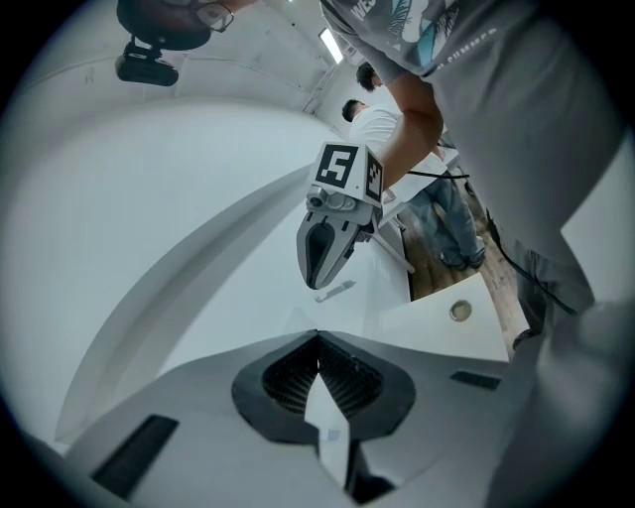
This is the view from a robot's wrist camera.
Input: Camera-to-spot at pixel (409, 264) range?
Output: 52.5 inches
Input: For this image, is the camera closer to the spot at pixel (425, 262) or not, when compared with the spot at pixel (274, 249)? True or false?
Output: False
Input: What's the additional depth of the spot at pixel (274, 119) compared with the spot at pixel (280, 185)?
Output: 20.0 inches
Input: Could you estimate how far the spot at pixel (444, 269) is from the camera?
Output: 42.0 inches
